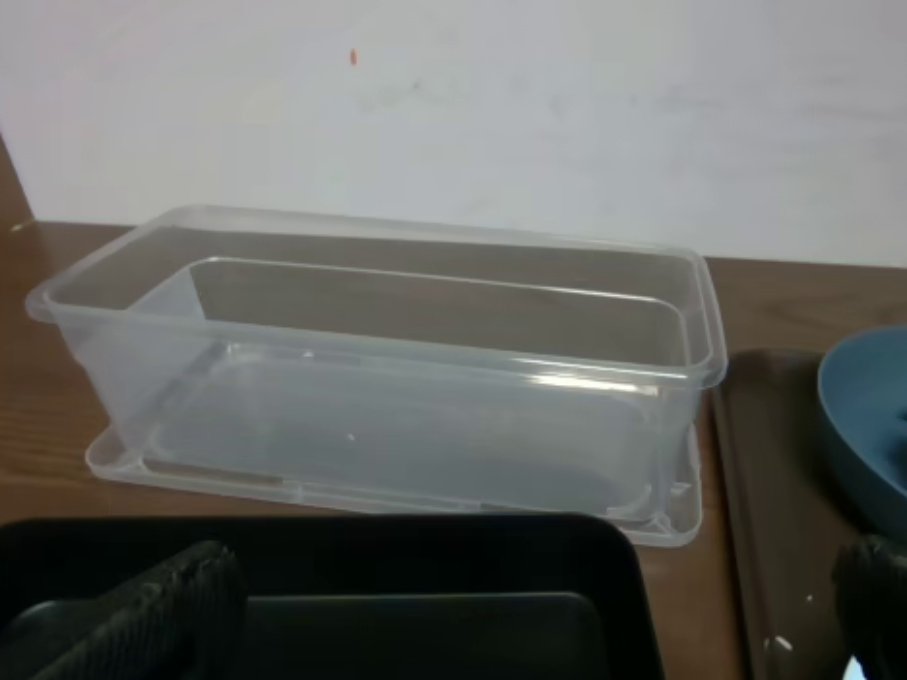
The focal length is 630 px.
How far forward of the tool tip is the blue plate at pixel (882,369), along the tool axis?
About 269 mm.
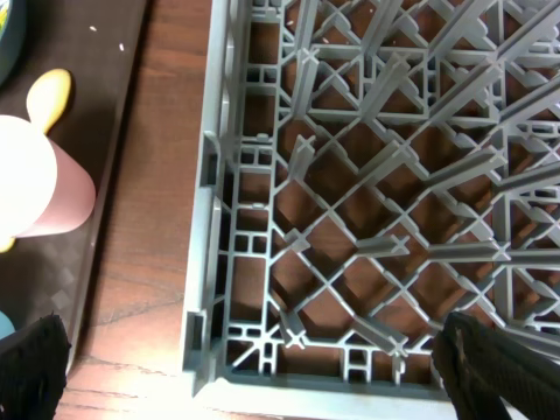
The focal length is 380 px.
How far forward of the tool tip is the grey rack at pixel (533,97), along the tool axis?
About 191 mm.
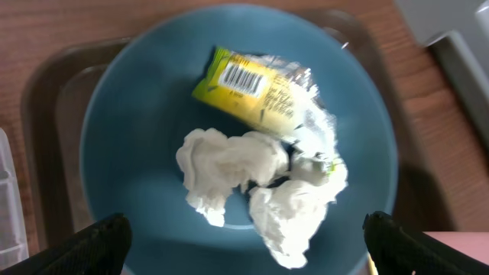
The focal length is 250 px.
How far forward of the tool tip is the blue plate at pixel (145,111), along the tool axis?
About 99 mm.
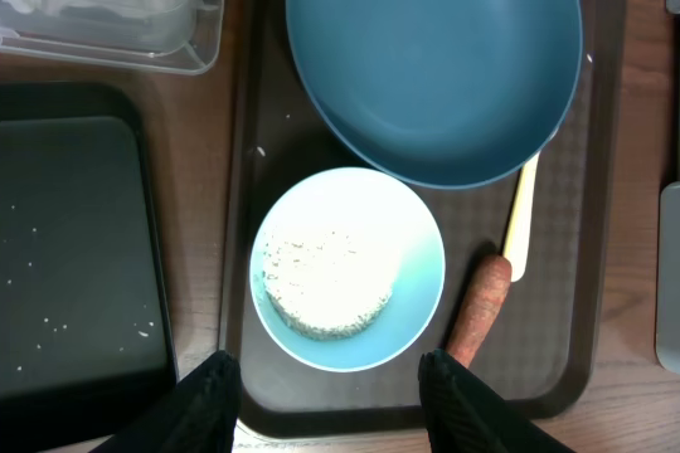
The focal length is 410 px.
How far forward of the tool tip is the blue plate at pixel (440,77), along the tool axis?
About 246 mm.
